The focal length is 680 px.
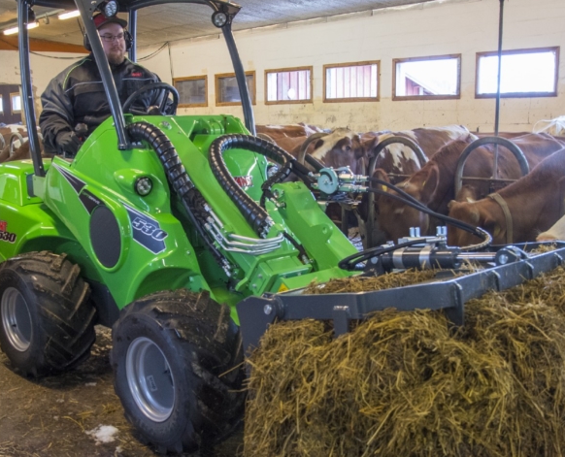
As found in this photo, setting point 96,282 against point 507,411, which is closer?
point 507,411

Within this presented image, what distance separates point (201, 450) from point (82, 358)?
52.3 inches

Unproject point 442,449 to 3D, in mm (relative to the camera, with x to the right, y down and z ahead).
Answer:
(466, 646, 1977)

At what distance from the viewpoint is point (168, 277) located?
3.44 metres

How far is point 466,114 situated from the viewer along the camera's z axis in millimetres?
13848

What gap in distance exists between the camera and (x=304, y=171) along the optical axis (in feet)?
12.4

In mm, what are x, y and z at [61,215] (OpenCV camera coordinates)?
(-1309, -74, 4021)

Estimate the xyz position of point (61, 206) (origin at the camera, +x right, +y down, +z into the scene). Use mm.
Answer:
(-1299, -131, 3992)

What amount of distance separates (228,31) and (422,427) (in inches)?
127

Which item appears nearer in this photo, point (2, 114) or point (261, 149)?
point (261, 149)

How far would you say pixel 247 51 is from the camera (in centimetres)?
1843

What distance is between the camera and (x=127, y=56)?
4799 millimetres

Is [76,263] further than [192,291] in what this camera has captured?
Yes

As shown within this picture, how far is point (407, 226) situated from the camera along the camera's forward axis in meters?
7.37

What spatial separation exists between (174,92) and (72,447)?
2.44m

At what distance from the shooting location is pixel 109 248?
353cm

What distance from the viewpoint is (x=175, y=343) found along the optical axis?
287 cm

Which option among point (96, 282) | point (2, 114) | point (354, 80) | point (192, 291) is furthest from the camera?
point (2, 114)

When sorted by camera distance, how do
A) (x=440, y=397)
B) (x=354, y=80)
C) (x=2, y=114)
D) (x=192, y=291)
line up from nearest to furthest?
(x=440, y=397) < (x=192, y=291) < (x=354, y=80) < (x=2, y=114)

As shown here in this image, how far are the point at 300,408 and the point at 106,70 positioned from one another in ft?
7.39

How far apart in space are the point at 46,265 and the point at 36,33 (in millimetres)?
19753

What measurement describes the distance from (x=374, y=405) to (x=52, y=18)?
1905 centimetres

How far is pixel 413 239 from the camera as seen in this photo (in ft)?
9.34
